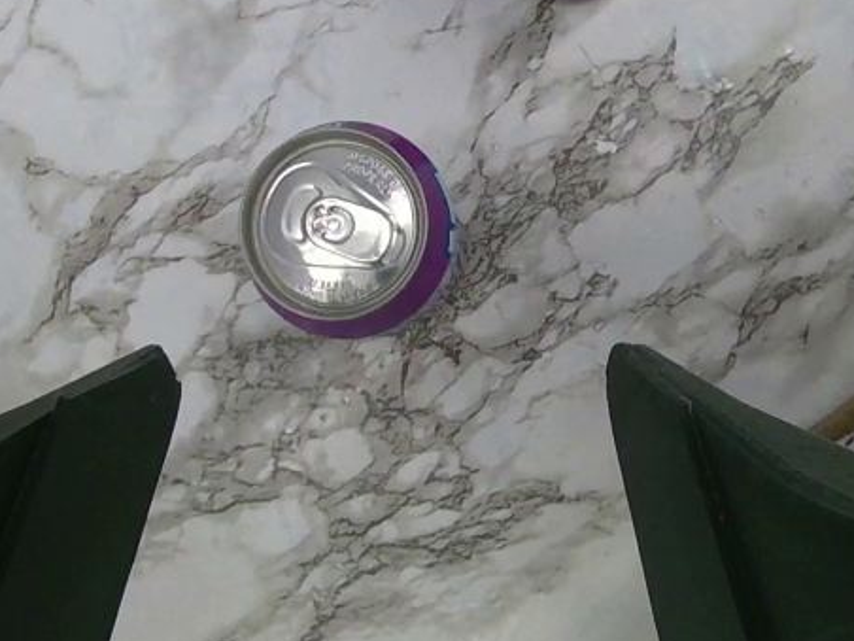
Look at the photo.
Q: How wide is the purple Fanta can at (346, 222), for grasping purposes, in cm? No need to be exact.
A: 6 cm
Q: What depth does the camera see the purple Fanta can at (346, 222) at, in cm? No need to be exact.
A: 21 cm
